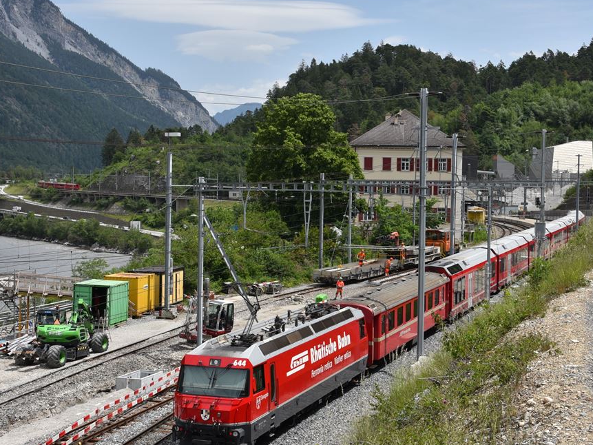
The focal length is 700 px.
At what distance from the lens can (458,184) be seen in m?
39.2

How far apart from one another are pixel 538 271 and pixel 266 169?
30925 millimetres

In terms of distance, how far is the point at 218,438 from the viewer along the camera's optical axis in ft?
51.5

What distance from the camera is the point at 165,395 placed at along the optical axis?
862 inches

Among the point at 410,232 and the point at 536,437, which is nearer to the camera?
the point at 536,437

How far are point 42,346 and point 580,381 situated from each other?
18786 mm

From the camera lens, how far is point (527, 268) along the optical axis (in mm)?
42022

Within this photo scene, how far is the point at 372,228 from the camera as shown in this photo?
55.3m

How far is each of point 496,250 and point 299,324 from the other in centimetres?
2004

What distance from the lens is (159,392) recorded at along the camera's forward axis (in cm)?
2197

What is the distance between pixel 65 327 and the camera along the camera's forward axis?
26243 mm

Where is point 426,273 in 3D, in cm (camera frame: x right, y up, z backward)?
(541, -213, -2915)

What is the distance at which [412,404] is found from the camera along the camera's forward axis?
1629 centimetres

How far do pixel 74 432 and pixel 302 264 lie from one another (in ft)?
104

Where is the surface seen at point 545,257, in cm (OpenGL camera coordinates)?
(1513, -211, -4240)

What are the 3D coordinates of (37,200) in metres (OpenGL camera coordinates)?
(-27.87, 2.34, -76.31)

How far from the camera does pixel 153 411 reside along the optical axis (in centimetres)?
2006

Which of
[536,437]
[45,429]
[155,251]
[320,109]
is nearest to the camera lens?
[536,437]

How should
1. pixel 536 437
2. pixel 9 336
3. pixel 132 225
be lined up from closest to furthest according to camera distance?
pixel 536 437 < pixel 9 336 < pixel 132 225

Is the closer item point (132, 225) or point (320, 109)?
point (320, 109)

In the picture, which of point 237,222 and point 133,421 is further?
point 237,222

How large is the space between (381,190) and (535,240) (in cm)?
1469

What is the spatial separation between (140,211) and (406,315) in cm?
5955
